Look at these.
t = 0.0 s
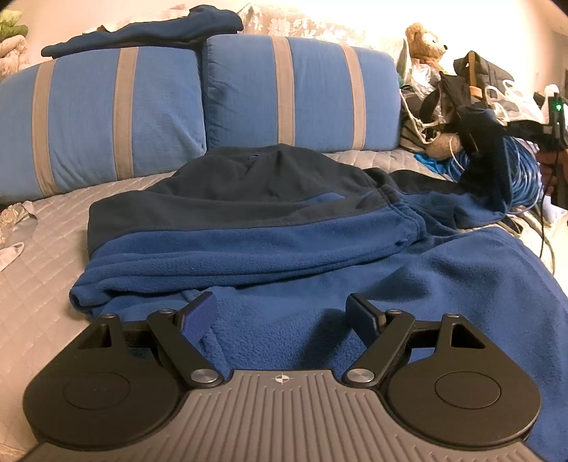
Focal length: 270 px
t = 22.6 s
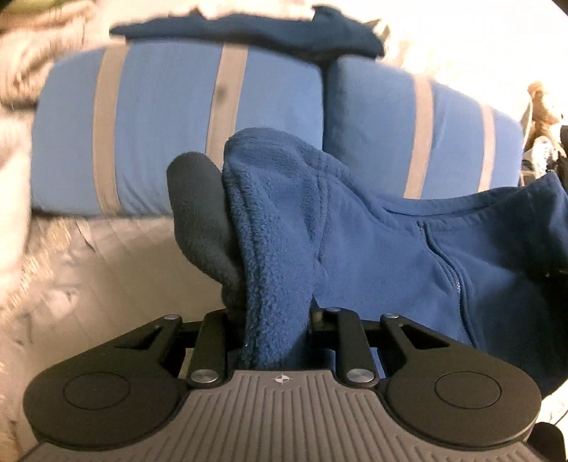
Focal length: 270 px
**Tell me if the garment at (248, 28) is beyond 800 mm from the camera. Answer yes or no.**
No

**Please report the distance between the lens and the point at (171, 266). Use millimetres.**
390 mm

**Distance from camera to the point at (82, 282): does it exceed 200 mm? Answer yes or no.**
Yes

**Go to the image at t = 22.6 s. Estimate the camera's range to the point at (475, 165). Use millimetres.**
473 mm

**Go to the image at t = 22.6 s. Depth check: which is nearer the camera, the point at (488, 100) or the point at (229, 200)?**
The point at (229, 200)

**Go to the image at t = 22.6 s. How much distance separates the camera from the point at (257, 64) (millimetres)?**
387 mm

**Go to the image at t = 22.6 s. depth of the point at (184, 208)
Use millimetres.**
102 mm

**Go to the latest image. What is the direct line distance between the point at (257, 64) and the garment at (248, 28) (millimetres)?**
76 mm

